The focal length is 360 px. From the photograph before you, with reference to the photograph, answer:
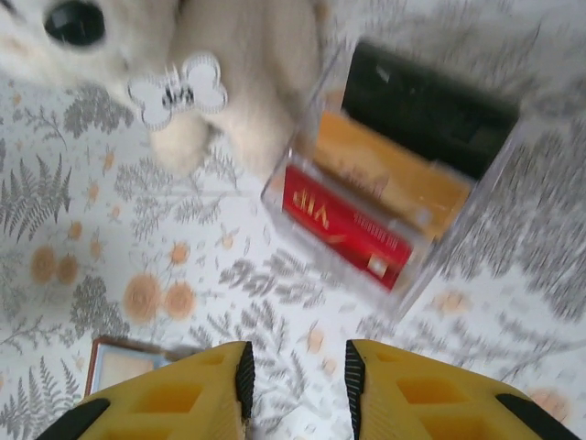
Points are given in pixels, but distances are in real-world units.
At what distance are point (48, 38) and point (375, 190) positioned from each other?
0.157 meters

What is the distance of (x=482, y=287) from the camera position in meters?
0.204

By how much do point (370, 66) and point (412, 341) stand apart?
0.159 meters

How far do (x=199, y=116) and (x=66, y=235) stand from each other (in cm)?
20.5

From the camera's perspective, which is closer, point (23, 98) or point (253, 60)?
point (253, 60)

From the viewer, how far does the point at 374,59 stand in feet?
0.594

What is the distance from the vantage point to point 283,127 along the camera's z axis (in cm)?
23.8

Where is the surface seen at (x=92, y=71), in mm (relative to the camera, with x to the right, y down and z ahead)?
(-83, -60, 144)

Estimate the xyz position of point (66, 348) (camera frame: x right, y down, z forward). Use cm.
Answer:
(-21.8, 12.2, 33.5)

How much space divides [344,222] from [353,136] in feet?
0.156

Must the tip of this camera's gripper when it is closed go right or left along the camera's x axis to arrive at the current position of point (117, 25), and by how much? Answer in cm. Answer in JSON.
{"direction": "left", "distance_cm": 6.7}

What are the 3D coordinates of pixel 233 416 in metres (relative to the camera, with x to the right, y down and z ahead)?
(-0.012, 0.038, 0.069)

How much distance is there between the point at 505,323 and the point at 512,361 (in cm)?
2.0

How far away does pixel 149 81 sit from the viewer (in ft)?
0.611

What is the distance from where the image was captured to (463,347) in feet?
0.666

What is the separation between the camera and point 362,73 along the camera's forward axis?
0.615 feet

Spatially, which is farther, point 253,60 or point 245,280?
point 245,280

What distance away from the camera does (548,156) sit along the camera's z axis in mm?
201

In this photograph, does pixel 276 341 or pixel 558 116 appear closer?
pixel 558 116

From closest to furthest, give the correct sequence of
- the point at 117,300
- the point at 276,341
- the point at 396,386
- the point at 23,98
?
the point at 396,386, the point at 276,341, the point at 117,300, the point at 23,98

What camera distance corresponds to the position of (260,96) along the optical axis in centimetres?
22.5

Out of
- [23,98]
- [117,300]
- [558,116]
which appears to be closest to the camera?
[558,116]

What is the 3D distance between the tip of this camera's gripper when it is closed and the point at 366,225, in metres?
0.110

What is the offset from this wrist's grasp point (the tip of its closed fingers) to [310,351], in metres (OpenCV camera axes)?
(0.009, 0.052, 0.146)

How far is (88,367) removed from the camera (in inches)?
12.60

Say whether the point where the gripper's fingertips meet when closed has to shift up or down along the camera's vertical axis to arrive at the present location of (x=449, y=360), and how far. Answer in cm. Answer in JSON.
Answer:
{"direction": "down", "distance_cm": 4.6}

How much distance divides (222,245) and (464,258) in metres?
0.172
